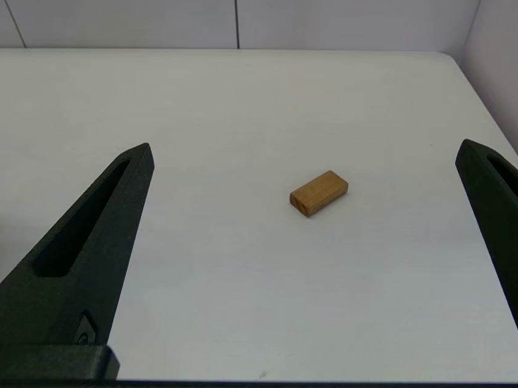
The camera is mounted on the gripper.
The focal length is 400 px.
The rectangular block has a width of 3.3 centimetres.
